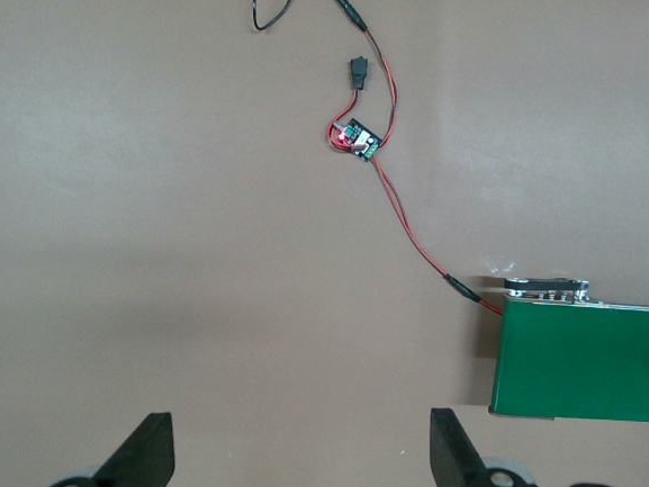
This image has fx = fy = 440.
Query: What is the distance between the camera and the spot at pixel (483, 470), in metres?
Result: I'd say 0.112 metres.
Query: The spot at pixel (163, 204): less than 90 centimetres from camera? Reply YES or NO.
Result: YES.
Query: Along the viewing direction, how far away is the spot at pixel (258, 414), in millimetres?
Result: Approximately 619 millimetres.
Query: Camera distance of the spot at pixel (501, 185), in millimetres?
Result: Looks like 584 millimetres.
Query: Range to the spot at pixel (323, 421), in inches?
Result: The spot at pixel (323, 421) sits about 24.4 inches away.
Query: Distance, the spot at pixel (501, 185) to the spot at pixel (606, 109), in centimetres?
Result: 17.0 centimetres or so.
